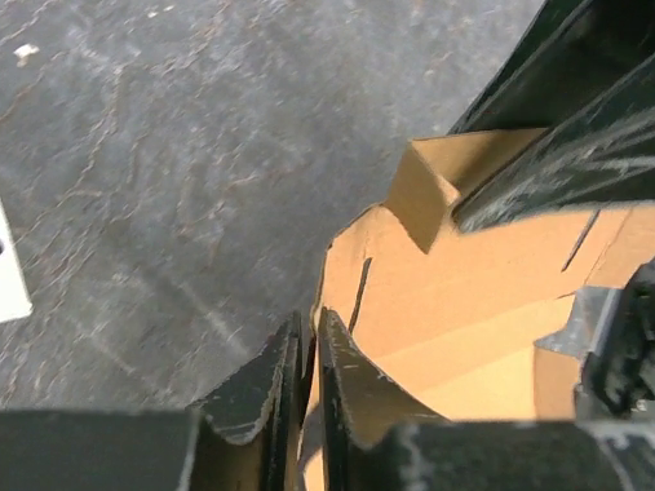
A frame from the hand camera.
**Question:** how far away is pixel (x=158, y=41) from the camera in this shot
A) 6cm
B) 25cm
C) 12cm
**Answer:** B

**Question:** how far away is pixel (x=426, y=412) from the camera in this shot
A) 8cm
B) 14cm
**Answer:** A

**Question:** how far away is pixel (x=579, y=358) from the camera in this shot
A) 53cm
B) 25cm
C) 17cm
D) 36cm
**Answer:** D

**Question:** how far away is pixel (x=640, y=114) from the camera in this shot
A) 6cm
B) 12cm
**Answer:** B

**Question:** how far away is pixel (x=136, y=30) from the camera in this shot
A) 96cm
B) 192cm
C) 24cm
D) 48cm
**Answer:** C

**Question:** how far away is pixel (x=54, y=482) from the camera in this shot
A) 3cm
B) 2cm
**Answer:** A

**Question:** I'd like the distance from the camera to pixel (x=292, y=197).
A) 18cm
B) 26cm
**Answer:** B

**Question:** Estimate the real-world distance between pixel (x=54, y=482) and pixel (x=292, y=197).
A) 12cm
B) 6cm
C) 46cm
D) 24cm
**Answer:** D

